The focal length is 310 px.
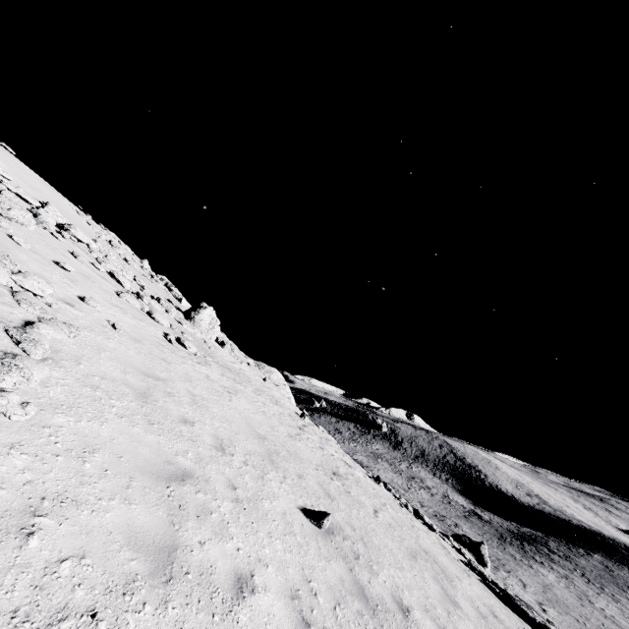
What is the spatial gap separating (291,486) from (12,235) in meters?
11.6

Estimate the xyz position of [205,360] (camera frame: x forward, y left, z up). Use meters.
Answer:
(16.84, 5.82, -2.45)

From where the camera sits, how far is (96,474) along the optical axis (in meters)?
4.16

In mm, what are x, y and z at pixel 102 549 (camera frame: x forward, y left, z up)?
(3314, 2232, -2481)

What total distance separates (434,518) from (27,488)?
2094 inches

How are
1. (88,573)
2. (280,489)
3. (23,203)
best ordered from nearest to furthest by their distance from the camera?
(88,573) < (280,489) < (23,203)

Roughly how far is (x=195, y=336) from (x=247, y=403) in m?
9.02

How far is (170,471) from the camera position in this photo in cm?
539

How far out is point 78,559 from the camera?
3.05 meters

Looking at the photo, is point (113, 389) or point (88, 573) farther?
point (113, 389)

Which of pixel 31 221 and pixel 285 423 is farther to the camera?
pixel 285 423

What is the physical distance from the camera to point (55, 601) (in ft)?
8.63

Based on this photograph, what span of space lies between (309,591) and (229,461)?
10.5 feet

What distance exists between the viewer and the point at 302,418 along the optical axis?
76.1ft

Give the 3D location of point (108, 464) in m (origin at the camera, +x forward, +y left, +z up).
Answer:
(4.47, 2.93, -2.13)

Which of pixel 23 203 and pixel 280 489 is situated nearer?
pixel 280 489

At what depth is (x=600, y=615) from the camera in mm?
27375

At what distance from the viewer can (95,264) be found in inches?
590

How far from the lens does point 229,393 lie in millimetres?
13750

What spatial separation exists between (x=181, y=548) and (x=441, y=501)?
69.1 m

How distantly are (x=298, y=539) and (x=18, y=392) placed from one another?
543 cm

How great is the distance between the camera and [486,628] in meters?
7.88

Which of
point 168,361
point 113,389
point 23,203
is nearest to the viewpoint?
point 113,389
